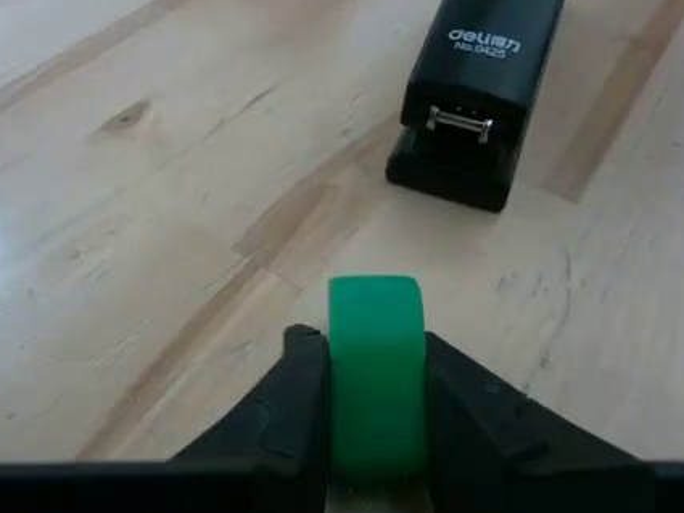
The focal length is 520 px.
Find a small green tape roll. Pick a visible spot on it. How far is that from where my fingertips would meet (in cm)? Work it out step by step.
Where the fingertips would meet: pixel (373, 354), depth ≈ 11.0 cm
Small green tape roll: pixel (375, 309), depth ≈ 10.1 cm
Ahead = object depth - fingertip depth = 10.1 - 11.0 = -0.9 cm
Right of the fingertips ≈ 0.0 cm
Down from the fingertips ≈ -1.0 cm
Distance = sqrt(ahead^2 + right^2 + down^2) = sqrt((-0.9)^2 + 0.0^2 + (-1.0)^2) = 1.3 cm
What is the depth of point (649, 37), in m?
0.194
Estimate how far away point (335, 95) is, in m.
0.176
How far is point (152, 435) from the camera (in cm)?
11.0
